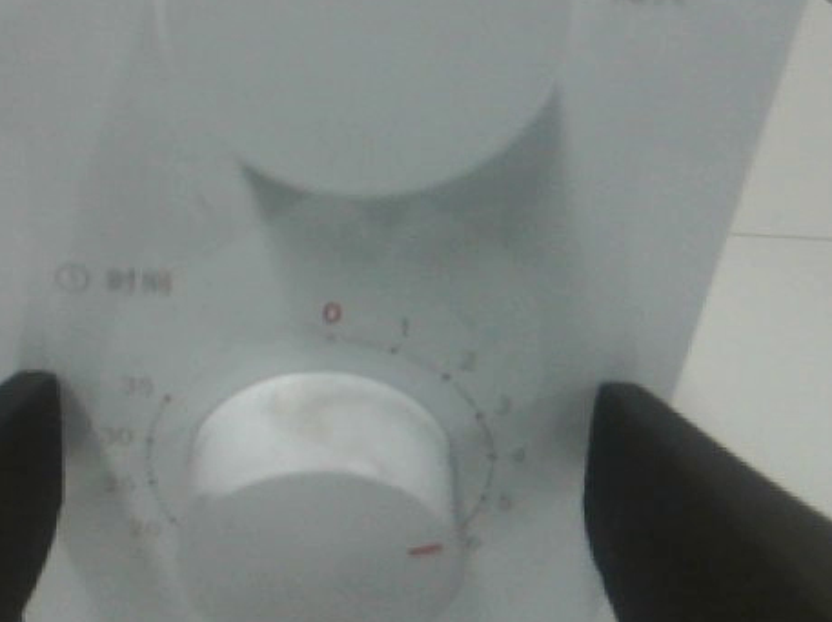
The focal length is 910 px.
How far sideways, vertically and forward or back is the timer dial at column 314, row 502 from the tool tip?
For the tool tip to get to the timer dial at column 314, row 502, move it 0.3cm to the left, 0.1cm down and 1.1cm back.
